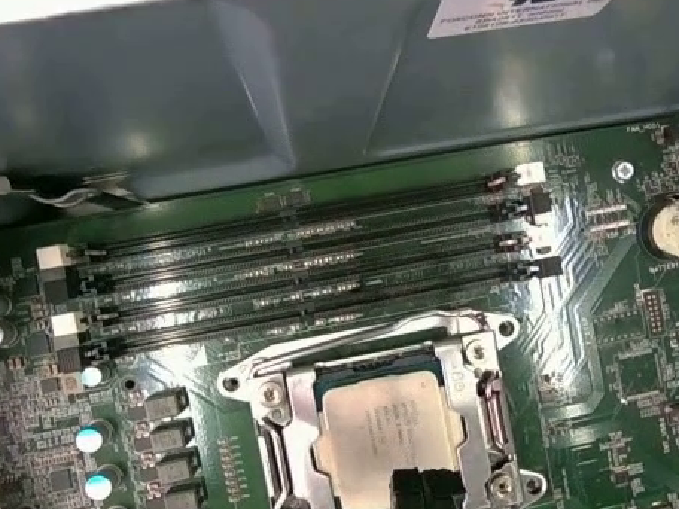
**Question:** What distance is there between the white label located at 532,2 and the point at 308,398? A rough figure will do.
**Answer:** 14 cm

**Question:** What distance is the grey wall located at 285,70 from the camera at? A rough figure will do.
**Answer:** 10 cm

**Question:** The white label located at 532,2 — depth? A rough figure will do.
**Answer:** 9 cm

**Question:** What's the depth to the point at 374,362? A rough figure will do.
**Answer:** 19 cm

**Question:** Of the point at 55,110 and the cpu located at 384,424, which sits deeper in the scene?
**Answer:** The cpu located at 384,424

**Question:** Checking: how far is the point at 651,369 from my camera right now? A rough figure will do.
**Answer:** 20 cm

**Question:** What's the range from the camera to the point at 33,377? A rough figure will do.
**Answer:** 19 cm

